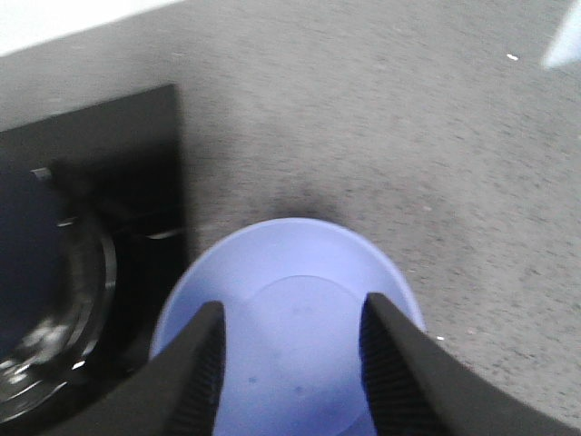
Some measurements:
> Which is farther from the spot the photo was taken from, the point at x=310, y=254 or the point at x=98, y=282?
point at x=98, y=282
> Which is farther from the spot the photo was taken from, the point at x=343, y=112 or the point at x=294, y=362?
point at x=343, y=112
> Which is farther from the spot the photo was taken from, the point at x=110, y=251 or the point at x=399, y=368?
point at x=110, y=251
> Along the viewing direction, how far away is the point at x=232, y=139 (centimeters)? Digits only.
38.8
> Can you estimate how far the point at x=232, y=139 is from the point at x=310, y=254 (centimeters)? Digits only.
14.3
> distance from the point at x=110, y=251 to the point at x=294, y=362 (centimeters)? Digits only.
17.4
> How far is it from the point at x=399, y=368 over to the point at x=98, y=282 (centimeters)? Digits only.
31.6
